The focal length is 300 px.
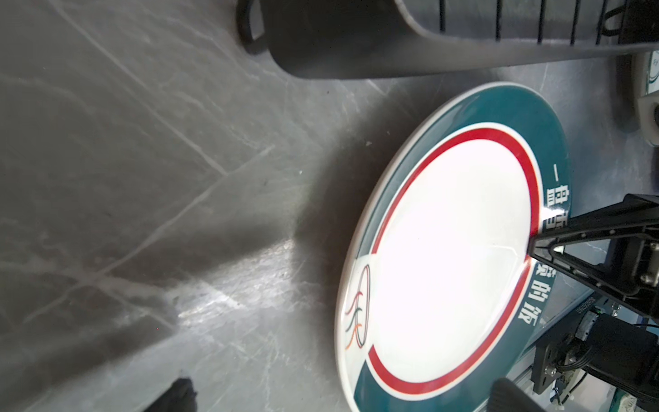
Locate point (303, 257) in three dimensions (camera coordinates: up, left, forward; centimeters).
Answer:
(-2.2, 1.2, 13.7)

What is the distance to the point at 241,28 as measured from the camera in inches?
4.18

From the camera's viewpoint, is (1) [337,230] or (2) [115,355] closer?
(2) [115,355]

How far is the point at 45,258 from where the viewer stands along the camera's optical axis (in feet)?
0.304

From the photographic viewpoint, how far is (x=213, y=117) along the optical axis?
0.108 m

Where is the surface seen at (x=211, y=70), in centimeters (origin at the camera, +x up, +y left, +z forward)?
(4.2, 3.9, 10.5)

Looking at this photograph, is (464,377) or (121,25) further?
(464,377)

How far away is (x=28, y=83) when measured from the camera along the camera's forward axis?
0.085 m

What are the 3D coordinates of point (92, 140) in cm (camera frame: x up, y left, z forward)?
(1.8, 6.9, 9.3)

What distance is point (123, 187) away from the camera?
3.90 inches

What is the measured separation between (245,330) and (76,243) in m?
0.066

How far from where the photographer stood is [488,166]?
177mm

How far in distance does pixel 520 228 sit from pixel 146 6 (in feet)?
0.766

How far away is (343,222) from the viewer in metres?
0.144

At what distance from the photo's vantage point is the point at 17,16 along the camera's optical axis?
0.267 ft

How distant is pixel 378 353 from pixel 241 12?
0.158 m

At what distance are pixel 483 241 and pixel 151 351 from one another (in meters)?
0.188

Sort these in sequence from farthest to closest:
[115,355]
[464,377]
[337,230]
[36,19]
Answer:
[464,377] > [337,230] > [115,355] > [36,19]

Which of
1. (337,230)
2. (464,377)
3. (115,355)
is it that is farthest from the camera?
(464,377)

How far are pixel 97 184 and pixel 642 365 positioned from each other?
46.6 cm

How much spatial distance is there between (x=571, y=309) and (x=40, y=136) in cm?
45.7

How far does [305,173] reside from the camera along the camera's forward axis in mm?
129

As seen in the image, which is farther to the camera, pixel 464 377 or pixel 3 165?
pixel 464 377
